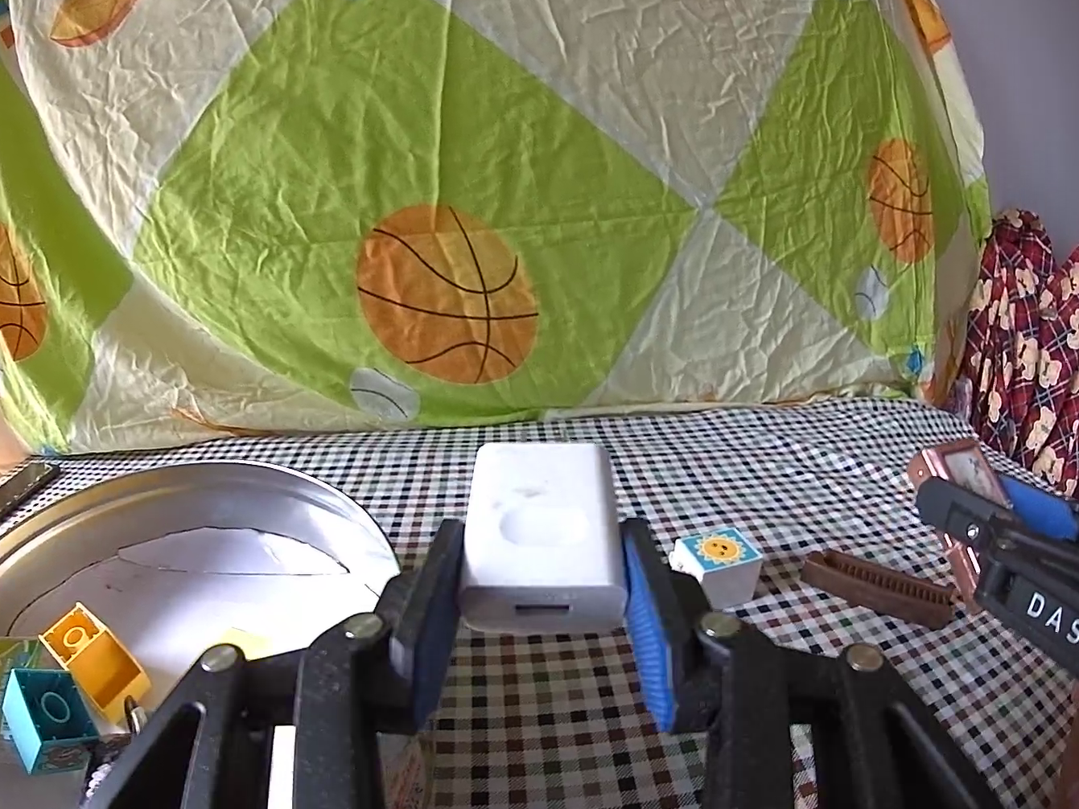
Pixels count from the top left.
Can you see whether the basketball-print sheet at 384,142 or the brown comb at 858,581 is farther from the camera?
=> That's the basketball-print sheet.
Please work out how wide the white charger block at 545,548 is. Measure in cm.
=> Roughly 4 centimetres.
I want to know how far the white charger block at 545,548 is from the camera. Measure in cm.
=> Estimated at 11 centimetres.
